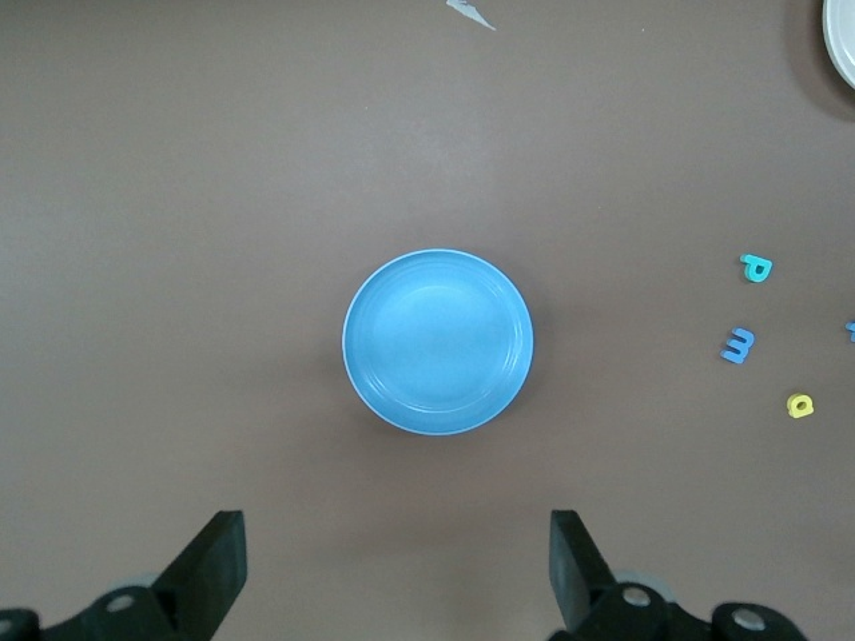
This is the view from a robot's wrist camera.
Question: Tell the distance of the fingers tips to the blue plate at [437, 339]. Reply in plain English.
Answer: The blue plate at [437, 339] is located 39.4 cm from the end effector's fingertips.

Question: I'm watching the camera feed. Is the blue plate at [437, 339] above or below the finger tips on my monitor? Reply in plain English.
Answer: The blue plate at [437, 339] appears above the finger tips in the picture.

